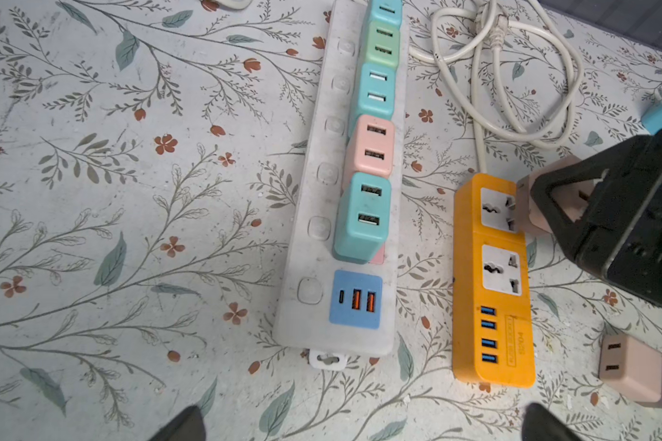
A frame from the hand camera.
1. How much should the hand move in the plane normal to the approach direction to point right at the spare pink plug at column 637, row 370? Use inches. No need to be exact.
The in-plane displacement from the gripper axis to the spare pink plug at column 637, row 370 amounts to 9 in to the right and 5 in down.
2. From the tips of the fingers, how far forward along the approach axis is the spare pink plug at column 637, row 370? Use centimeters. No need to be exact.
The gripper's remaining advance to be level with the spare pink plug at column 637, row 370 is 12 cm.
